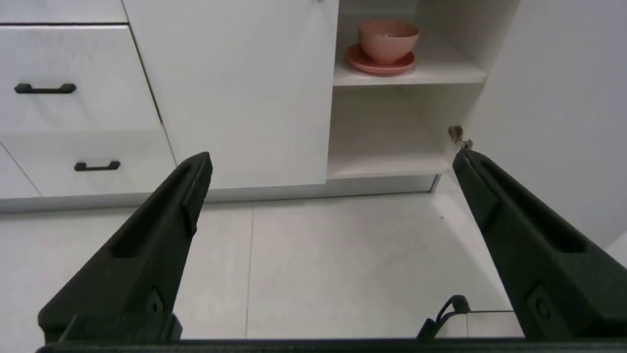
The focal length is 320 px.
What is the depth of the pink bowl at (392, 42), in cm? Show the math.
Real size: about 12.8 cm
Opposite edges: (361, 42), (416, 42)
Apparent size = 416 - 361 = 55 px
Distance = focal length * real size / apparent size = 320 * 12.8 / 55 = 74.5 cm
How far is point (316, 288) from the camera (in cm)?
78.9
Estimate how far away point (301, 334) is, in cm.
70.5
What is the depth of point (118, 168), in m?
0.793
